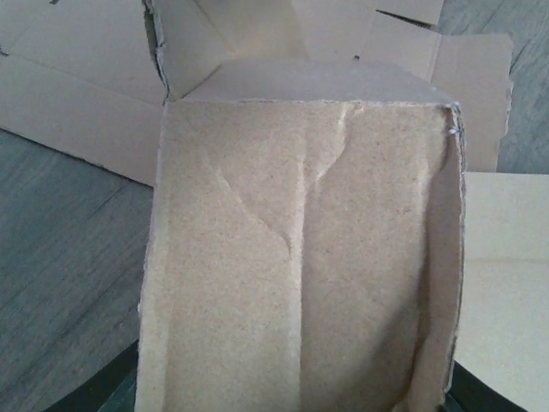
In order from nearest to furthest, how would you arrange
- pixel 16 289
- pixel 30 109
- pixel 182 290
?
pixel 182 290
pixel 16 289
pixel 30 109

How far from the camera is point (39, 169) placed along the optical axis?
263 millimetres

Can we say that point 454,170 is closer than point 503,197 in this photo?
Yes

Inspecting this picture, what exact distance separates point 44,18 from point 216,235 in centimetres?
34.1

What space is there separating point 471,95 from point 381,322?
0.319 metres

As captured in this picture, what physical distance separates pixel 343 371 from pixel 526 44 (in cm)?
41.1

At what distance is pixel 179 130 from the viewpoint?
7.0 centimetres

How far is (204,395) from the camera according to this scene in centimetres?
6.7

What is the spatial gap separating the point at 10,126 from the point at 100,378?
0.898 feet

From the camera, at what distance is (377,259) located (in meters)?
0.068

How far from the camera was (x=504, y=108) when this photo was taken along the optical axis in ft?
1.061

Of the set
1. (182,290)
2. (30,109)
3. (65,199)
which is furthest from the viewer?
(30,109)

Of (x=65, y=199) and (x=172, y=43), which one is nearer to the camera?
(x=172, y=43)

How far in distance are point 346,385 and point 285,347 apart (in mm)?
13

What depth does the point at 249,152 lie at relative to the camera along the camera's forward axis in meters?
0.069

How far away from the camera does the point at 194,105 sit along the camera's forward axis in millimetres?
70

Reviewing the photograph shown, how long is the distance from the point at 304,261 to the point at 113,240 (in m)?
0.214

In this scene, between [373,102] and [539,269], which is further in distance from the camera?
[539,269]

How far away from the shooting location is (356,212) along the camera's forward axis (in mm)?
68

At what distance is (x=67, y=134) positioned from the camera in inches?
10.75

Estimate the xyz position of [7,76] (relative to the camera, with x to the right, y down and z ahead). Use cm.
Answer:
(-20.2, -9.8, 28.6)

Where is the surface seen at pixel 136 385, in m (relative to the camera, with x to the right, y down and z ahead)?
(-0.025, 0.032, 0.068)

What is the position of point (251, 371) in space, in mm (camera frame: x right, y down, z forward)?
(-4, 29, 67)
